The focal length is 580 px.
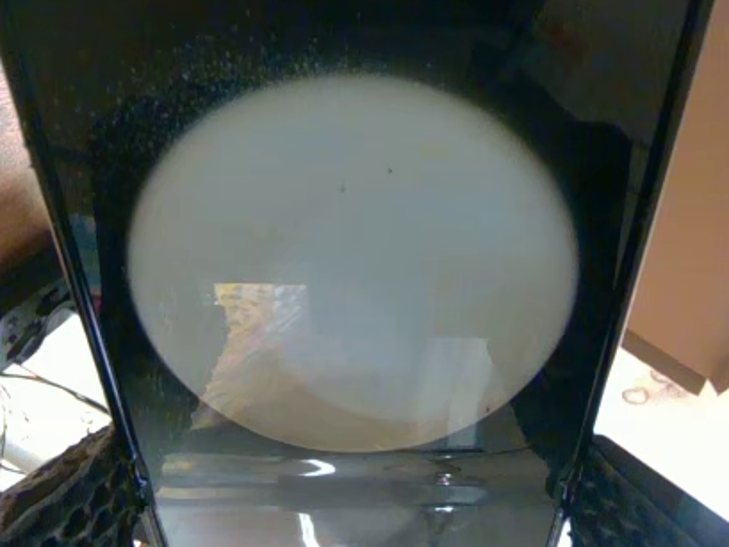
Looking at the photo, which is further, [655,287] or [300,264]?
[655,287]

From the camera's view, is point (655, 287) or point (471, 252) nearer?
point (471, 252)

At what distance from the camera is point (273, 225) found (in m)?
0.077

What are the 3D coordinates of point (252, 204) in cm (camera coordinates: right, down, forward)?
(-1.5, -0.9, 7.5)

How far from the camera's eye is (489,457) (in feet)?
0.319

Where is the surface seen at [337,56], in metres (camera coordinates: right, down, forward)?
(-0.003, -0.025, 0.067)

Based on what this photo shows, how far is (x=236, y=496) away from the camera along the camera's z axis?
0.337 feet

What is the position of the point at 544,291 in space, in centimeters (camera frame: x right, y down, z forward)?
(2.5, 0.2, 8.1)

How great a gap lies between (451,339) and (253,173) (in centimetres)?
3.7

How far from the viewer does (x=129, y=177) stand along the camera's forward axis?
0.072 meters

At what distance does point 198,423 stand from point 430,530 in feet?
0.155

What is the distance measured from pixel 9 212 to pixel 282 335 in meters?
0.371

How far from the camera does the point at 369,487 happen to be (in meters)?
0.102

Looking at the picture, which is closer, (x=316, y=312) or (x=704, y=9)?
(x=704, y=9)

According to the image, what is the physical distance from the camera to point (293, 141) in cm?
7.1

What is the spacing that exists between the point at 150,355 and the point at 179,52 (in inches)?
1.71

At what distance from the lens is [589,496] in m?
0.093

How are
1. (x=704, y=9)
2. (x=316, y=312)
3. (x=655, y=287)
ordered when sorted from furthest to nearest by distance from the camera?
(x=655, y=287) > (x=316, y=312) > (x=704, y=9)

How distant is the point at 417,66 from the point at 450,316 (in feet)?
0.116

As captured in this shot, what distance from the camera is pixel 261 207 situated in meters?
0.075

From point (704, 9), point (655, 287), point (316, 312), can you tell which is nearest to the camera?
point (704, 9)

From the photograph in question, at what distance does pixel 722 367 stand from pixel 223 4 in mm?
1057

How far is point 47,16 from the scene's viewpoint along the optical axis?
0.064 m
